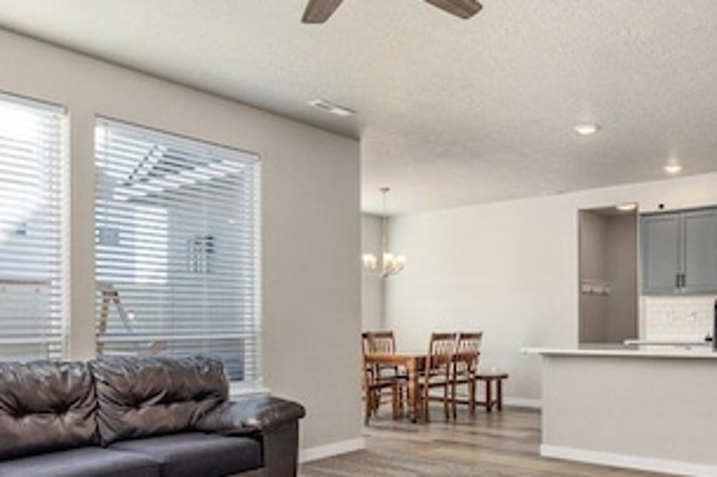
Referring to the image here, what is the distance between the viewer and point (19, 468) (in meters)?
3.30

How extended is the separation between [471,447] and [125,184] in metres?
3.39

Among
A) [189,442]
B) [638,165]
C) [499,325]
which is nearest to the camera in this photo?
[189,442]

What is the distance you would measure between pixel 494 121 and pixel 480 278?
3.92 meters

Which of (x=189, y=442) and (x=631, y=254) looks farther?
(x=631, y=254)

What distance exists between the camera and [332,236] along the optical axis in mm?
5943

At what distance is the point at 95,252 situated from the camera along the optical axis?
4535 mm

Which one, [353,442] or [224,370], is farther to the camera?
[353,442]

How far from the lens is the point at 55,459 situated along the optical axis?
3.47m

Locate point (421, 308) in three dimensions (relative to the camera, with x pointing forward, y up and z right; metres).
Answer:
(9.79, -1.03, 0.95)

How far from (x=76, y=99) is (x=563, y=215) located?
18.7 feet

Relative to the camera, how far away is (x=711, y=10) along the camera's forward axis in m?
3.48

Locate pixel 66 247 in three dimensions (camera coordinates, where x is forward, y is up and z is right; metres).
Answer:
(4.41, -0.09, -1.68)

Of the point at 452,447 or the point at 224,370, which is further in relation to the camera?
the point at 452,447

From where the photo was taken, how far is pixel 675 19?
3.61 metres

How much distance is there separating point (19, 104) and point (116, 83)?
0.59 metres

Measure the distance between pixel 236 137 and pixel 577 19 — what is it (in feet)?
8.77

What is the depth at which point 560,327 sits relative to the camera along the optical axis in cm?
820

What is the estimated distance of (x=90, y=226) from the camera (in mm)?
4527

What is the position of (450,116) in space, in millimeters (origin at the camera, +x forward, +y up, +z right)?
(5486, 935, 749)

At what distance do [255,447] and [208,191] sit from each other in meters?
2.05

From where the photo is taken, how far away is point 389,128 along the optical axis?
5845 mm

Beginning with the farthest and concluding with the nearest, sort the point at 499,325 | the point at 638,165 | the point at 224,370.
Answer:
the point at 499,325, the point at 638,165, the point at 224,370
